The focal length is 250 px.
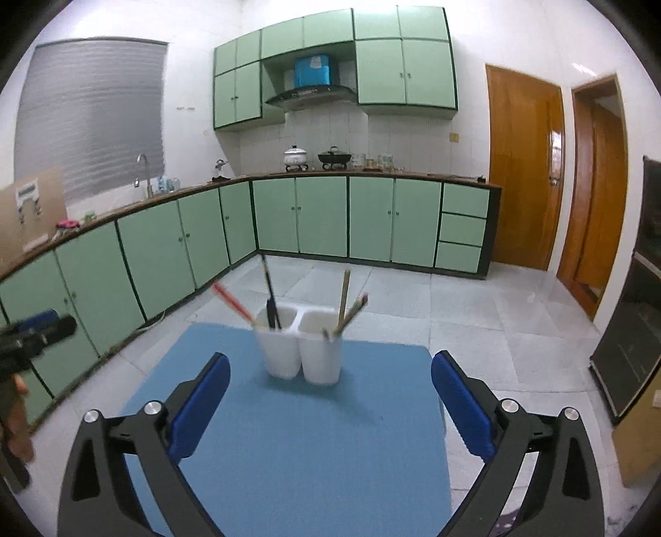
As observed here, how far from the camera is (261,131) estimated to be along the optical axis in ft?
8.037

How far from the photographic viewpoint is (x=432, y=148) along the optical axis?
6.575 ft

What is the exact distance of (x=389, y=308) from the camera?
1583 millimetres

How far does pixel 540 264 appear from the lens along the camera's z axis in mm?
2042

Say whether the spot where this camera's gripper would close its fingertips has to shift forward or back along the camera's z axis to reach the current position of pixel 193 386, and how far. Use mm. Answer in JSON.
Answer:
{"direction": "back", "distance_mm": 47}

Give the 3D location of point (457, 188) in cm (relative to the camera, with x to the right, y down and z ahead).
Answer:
(94.5, -68.7, 162.6)

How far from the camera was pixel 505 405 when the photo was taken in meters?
0.066

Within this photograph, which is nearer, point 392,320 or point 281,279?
point 392,320

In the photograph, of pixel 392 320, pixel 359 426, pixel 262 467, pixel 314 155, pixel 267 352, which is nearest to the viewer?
pixel 262 467

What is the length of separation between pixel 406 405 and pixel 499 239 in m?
2.435

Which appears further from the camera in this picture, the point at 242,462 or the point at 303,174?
the point at 303,174

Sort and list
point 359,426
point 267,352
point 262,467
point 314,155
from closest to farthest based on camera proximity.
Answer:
point 262,467 < point 359,426 < point 267,352 < point 314,155

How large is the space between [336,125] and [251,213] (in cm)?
122.4

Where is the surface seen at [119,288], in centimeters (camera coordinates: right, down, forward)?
(-124.7, 4.2, 111.4)

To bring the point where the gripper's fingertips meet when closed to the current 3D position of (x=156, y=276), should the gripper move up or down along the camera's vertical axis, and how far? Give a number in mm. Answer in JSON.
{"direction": "up", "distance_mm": 63}

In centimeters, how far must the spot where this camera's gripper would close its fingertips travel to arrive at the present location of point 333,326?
29.4

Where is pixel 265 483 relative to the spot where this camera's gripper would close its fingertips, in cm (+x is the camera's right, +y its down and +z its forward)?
(-9.2, 24.4, 13.2)

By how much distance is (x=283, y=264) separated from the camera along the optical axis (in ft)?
7.378

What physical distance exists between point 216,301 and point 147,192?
107.6 cm

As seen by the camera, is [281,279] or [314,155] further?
[314,155]

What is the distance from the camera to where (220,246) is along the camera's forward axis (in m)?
1.956

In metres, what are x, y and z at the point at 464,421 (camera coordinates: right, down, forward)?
(0.053, 0.055, 0.078)

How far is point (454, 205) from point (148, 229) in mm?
2130

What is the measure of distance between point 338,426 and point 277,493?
0.148 metres

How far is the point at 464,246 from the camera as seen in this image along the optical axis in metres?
1.800

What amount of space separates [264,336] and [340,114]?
2464 mm

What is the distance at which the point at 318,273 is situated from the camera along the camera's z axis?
2.053 m
